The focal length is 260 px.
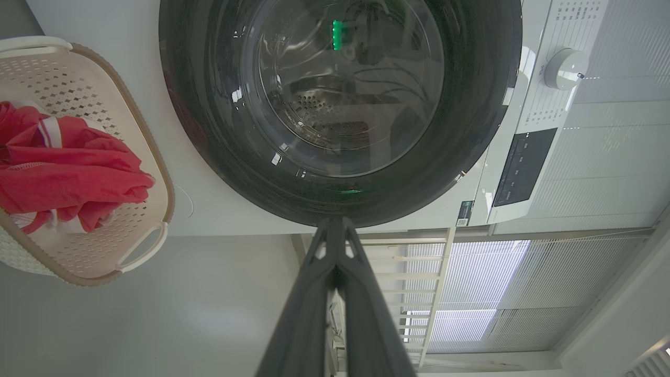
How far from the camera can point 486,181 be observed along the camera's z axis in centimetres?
46.2

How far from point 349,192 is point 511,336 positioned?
2.53 m

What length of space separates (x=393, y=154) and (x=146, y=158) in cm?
41.8

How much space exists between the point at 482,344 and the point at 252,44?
2777 mm

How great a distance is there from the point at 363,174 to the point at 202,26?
31.2 cm

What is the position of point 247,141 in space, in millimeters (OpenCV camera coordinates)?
(-138, -65, 417)

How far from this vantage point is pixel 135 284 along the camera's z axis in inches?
20.58

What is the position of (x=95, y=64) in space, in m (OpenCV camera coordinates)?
(-0.327, -0.162, 0.340)

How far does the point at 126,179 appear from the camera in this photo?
29.7 centimetres

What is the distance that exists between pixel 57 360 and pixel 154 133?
385 mm

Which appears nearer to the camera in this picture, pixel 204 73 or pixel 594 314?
pixel 204 73

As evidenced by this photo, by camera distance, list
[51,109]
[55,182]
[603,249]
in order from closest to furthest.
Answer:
[55,182] < [51,109] < [603,249]

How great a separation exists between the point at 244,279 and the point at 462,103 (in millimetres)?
990

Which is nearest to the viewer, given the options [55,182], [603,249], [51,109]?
[55,182]

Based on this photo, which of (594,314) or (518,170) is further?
(594,314)

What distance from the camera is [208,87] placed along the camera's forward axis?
36.5cm

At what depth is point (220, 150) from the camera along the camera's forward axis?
1.349 feet

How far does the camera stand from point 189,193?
0.51 meters

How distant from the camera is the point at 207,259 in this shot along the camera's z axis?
79.6cm

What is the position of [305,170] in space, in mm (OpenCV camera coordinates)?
(-47, -19, 453)

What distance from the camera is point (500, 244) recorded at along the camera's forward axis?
1.66 m

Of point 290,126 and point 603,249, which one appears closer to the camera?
point 290,126

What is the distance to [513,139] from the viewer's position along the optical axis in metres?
0.41
